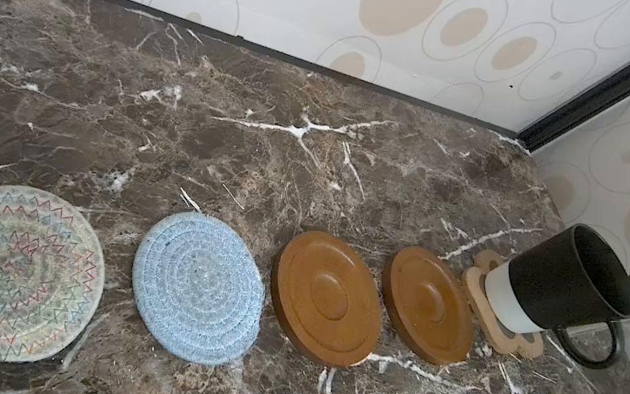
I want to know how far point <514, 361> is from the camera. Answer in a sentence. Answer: Seen from the camera, point <514, 361> lies at a depth of 51.5 cm.
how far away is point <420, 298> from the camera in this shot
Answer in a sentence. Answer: The photo places point <420, 298> at a depth of 45.4 cm.
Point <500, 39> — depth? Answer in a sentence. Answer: In this image, the depth of point <500, 39> is roughly 65.7 cm.
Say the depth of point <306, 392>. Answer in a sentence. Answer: The camera sees point <306, 392> at a depth of 33.6 cm.
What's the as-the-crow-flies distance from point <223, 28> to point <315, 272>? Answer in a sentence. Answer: A straight line from point <223, 28> to point <315, 272> would be 29.1 cm long.
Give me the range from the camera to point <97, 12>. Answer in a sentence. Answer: From where the picture was taken, point <97, 12> is about 37.0 cm away.
